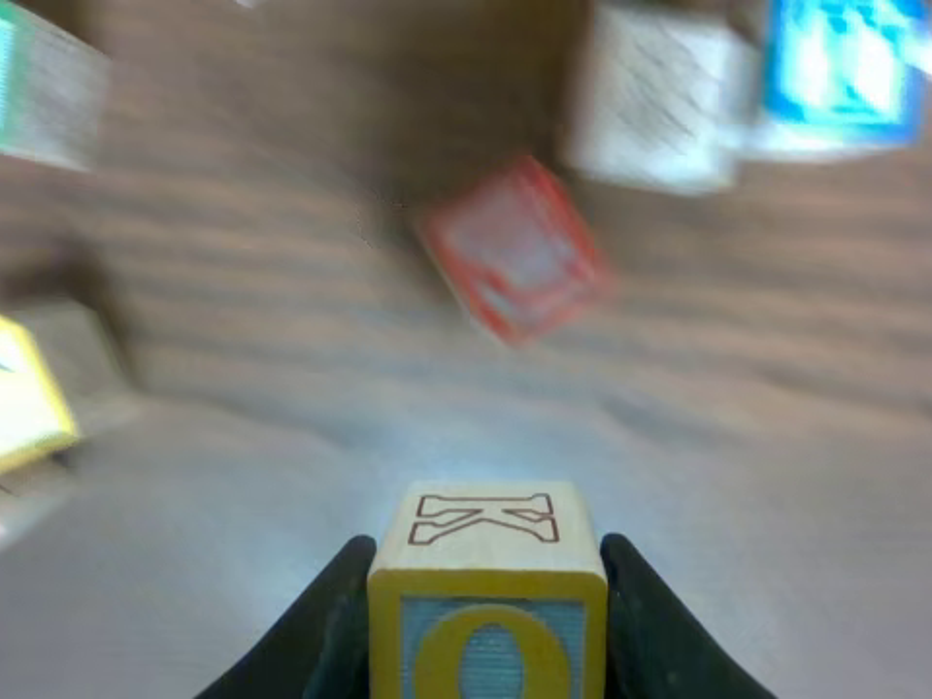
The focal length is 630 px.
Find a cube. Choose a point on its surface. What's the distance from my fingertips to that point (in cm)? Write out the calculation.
Where the fingertips would meet: at (468, 573), depth: about 9.5 cm
Cube: at (657, 119), depth: about 13.4 cm
Ahead = object depth - fingertip depth = 13.4 - 9.5 = 3.9 cm
Right of the fingertips: about 4.0 cm
Down from the fingertips: about -8.3 cm
Total distance = sqrt(ahead^2 + right^2 + down^2) = sqrt(3.9^2 + 4.0^2 + (-8.3)^2) = 10.0 cm
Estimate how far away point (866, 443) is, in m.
0.180
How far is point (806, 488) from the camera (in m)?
0.181
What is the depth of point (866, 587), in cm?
18.7
